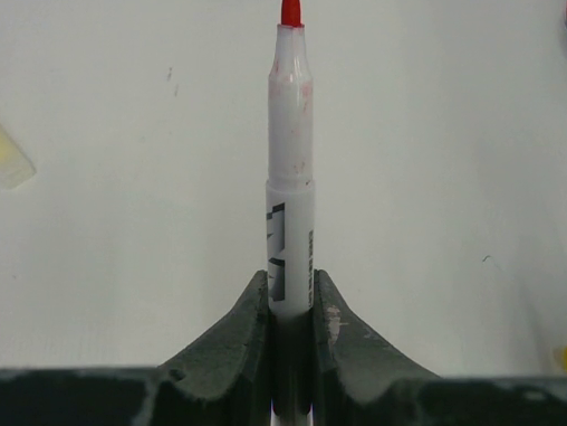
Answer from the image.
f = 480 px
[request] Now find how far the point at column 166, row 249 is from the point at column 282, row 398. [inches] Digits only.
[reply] 10.0
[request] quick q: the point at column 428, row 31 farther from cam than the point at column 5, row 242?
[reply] yes
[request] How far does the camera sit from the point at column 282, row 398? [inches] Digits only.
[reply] 4.3
